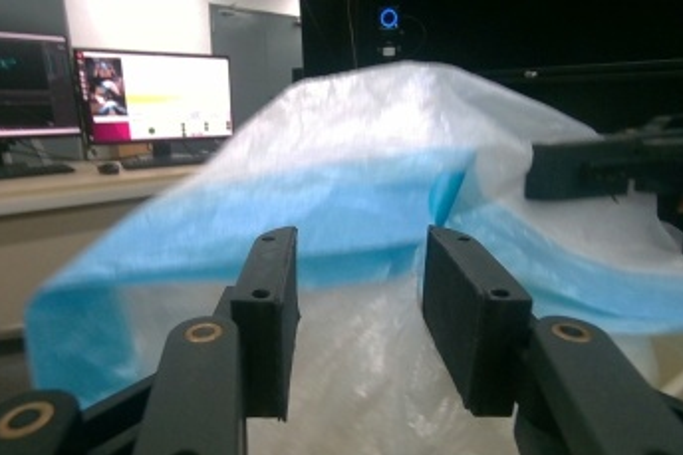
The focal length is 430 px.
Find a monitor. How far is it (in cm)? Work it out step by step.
Pixel: (151, 94)
Edges: (79, 101), (228, 108)
Apparent span = √((228 − 79)² + (108 − 101)²) = 149 px
Actual span ≈ 56.8 cm
Depth = focal length × actual span / apparent span = 430 × 56.8 / 149 = 163.9 cm
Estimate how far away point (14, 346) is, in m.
1.720
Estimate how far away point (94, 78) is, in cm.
157.1
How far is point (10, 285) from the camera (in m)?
1.269
